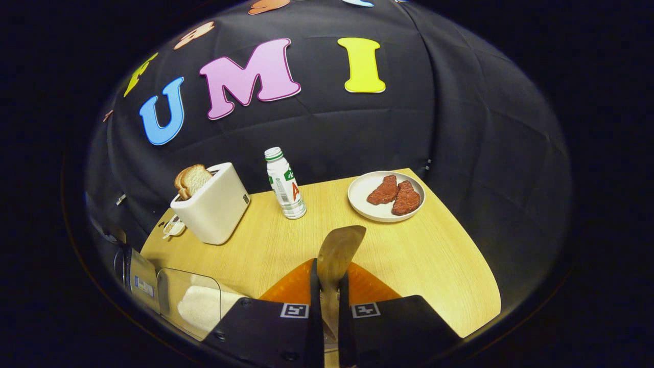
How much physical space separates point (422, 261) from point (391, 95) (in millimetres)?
621

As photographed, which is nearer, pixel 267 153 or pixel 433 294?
pixel 433 294

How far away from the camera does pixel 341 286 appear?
0.290 ft

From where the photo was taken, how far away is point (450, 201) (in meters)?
0.664

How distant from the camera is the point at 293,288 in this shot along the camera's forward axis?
85 mm

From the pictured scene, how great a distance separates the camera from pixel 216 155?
53.7cm

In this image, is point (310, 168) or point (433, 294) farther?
point (310, 168)

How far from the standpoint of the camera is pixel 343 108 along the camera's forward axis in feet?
1.712

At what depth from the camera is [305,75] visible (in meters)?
0.435

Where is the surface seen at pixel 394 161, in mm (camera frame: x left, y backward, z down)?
(-288, -671, -131)

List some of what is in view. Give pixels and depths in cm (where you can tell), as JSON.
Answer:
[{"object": "upright white plastic bottle", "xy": [284, 184], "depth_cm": 35.9}, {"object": "white rectangular toaster", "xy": [211, 204], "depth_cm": 33.0}, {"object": "round white plate", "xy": [363, 193], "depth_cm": 44.1}, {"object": "light wooden desk", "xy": [439, 255], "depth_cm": 23.5}, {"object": "wooden spoon", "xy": [337, 251]}]

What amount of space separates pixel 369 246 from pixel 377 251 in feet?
0.072

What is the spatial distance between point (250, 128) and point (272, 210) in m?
0.346

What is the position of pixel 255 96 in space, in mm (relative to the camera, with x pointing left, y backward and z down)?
(258, -448, -363)

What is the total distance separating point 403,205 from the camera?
346 mm

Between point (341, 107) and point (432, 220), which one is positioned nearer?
point (432, 220)

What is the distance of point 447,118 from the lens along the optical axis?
517 millimetres

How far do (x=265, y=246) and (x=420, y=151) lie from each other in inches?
29.14
